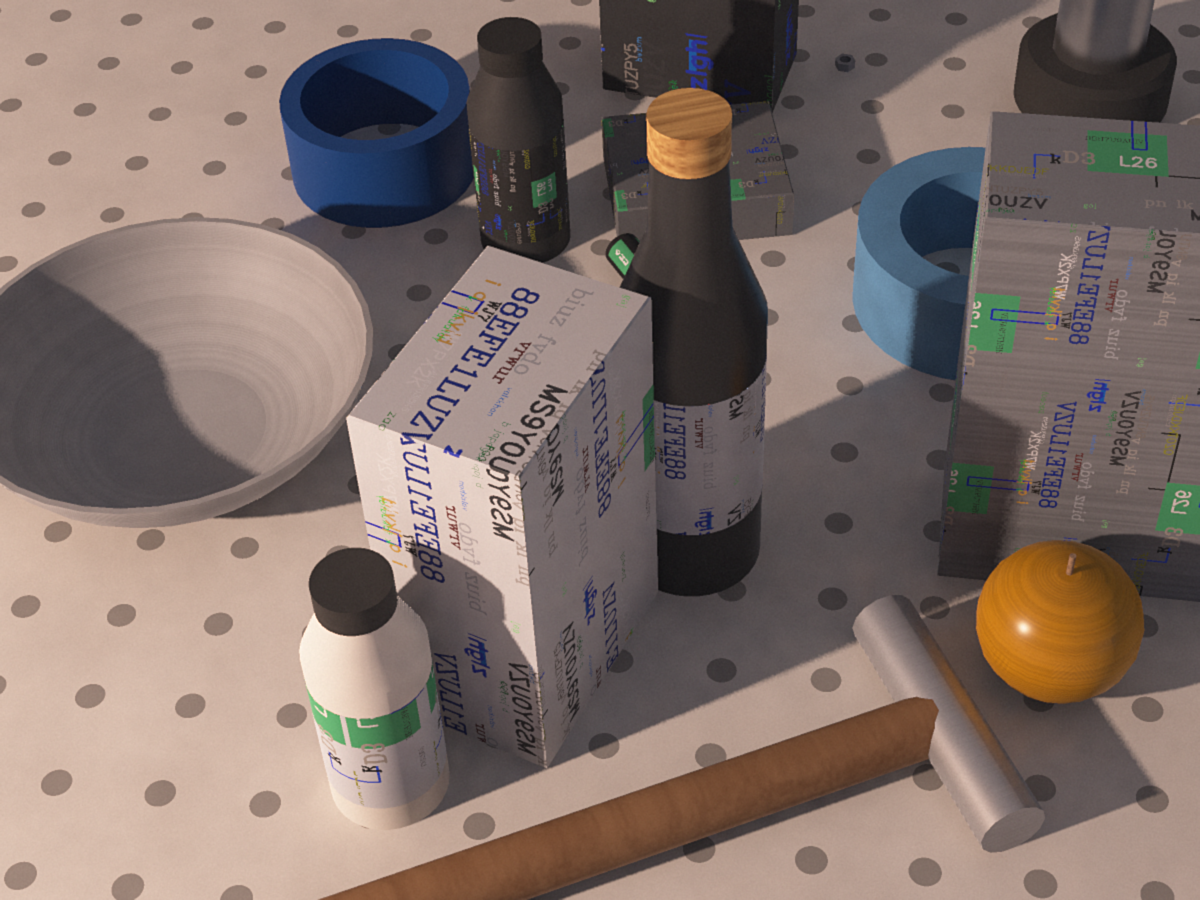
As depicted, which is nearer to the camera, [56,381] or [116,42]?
[56,381]

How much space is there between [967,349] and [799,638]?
15.0cm

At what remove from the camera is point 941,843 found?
76.8 cm

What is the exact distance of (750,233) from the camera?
1009 millimetres

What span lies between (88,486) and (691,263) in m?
0.323

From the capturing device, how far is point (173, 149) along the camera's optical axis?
1.080m

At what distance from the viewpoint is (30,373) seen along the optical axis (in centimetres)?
93.2

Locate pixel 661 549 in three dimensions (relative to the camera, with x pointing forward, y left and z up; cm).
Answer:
(83.7, -2.6, -4.1)

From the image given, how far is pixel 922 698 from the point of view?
785mm

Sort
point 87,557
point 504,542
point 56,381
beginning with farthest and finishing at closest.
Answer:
point 56,381, point 87,557, point 504,542

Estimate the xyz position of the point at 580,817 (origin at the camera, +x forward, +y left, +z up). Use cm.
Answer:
(75.2, 0.7, -13.7)

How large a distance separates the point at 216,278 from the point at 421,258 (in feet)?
0.347

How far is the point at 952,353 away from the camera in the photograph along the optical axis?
36.48 inches

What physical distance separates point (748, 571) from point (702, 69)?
33.0 cm

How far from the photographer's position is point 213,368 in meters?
0.956

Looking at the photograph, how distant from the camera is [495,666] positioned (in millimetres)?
763
